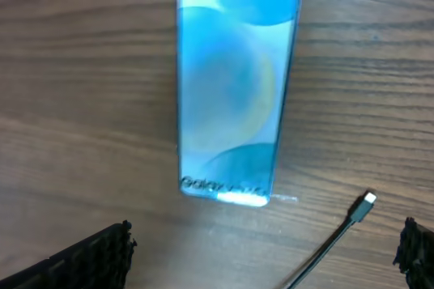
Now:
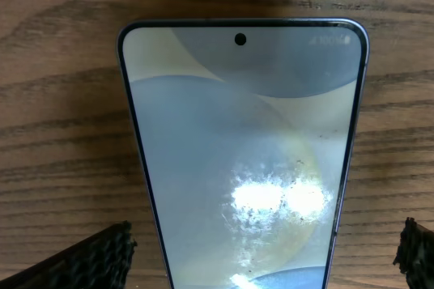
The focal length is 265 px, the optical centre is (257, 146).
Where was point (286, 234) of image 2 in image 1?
[252, 116]
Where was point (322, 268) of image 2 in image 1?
[272, 145]
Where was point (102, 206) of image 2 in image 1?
[145, 90]
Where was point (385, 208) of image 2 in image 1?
[314, 111]
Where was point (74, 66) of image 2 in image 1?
out of view
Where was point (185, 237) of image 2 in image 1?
[192, 112]
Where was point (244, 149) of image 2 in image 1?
[233, 54]
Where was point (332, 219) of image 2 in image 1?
[280, 106]
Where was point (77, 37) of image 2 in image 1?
out of view
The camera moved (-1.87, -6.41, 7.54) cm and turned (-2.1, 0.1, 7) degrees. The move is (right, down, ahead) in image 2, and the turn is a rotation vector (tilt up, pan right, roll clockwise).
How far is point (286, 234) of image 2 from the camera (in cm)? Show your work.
Same point in image 1: (252, 116)
Lens distortion: small
Without the rotation = (252, 116) rotated by (2.1, -0.1, -7) degrees = (247, 107)
Parallax in y = 107 - 234 = -127 px
Pixels from centre = 107 - 146 = -39 px
Depth = (focal length · move down - pixels from centre · move ahead) / parallax = (265 · (-6.41) - (-39) · 7.54) / (-127) = (-1698.65 - (-294.06)) / (-127) = -1404.59 / (-127) = 11.1 cm
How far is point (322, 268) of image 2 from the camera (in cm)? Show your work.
Same point in image 1: (272, 145)
Lens distortion: small
Without the rotation = (272, 145) rotated by (2.1, -0.1, -7) degrees = (271, 134)
Parallax in y = 134 - 268 = -134 px
Pixels from centre = 134 - 146 = -12 px
Depth = (focal length · move down - pixels from centre · move ahead) / parallax = (265 · (-6.41) - (-12) · 7.54) / (-134) = (-1698.65 - (-90.48)) / (-134) = -1608.17 / (-134) = 12.0 cm
